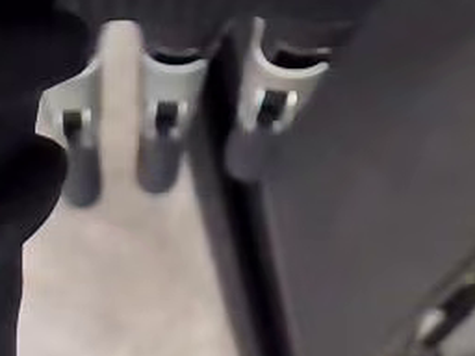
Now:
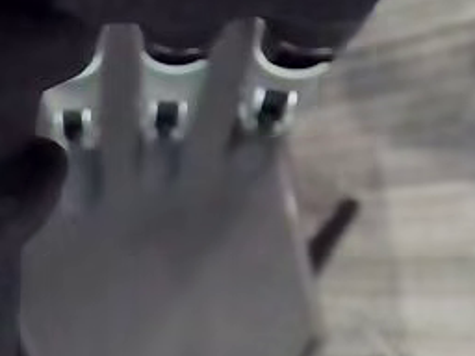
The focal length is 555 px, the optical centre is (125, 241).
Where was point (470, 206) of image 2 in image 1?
out of view
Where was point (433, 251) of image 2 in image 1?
out of view
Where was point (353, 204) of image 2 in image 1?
out of view
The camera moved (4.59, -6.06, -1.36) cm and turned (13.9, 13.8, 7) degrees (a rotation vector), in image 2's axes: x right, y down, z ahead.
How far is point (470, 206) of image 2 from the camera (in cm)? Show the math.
Same point in image 1: out of view, so can't triangulate
Estimated depth ≈ 63.8 cm
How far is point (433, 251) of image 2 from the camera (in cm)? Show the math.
Same point in image 1: out of view, so can't triangulate
Estimated depth ≈ 69.1 cm
